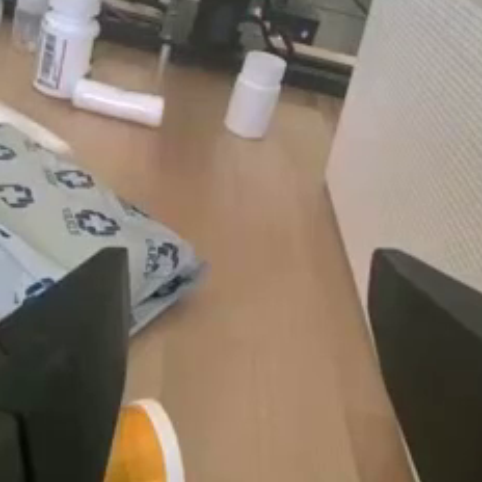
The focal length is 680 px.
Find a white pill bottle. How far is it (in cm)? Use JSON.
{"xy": [69, 32], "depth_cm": 55.8}
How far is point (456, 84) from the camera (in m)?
0.333
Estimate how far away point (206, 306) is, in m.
0.388
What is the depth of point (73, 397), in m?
0.076
